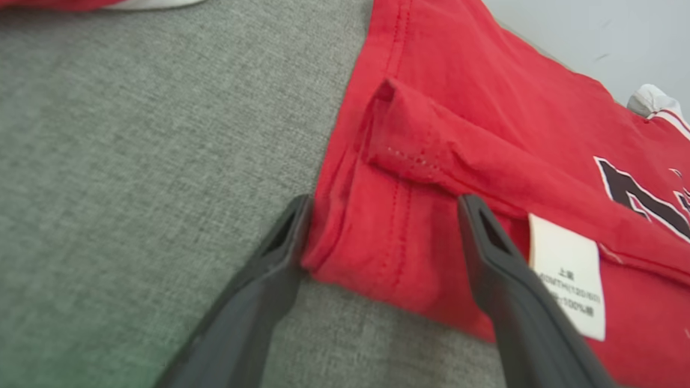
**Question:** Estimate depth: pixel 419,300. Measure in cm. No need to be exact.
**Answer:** 9

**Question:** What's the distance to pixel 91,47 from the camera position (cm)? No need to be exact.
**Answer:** 10

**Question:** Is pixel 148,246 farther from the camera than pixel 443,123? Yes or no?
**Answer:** no

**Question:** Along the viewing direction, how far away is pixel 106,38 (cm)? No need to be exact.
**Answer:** 10

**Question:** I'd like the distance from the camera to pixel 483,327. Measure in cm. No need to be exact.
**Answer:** 10

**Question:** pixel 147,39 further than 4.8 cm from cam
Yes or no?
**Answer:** yes

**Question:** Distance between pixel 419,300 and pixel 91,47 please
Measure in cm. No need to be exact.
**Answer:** 11

